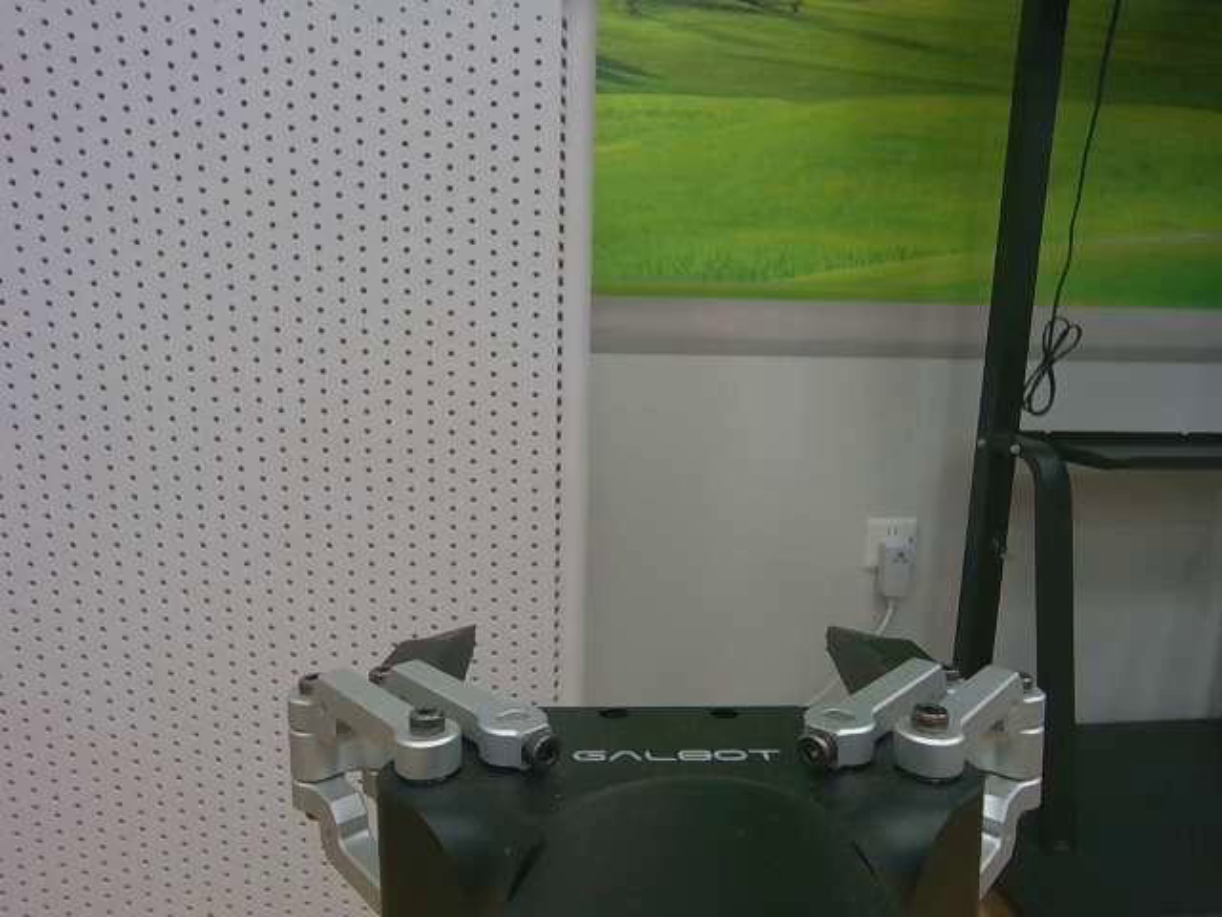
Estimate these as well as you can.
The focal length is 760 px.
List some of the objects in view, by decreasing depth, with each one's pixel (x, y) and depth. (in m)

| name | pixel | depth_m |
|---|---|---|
| white wall outlet | [896, 532] | 1.226 |
| white power adapter | [896, 558] | 1.205 |
| green landscape picture | [802, 149] | 1.116 |
| black metal rack | [1087, 845] | 0.969 |
| white perforated board | [293, 310] | 0.597 |

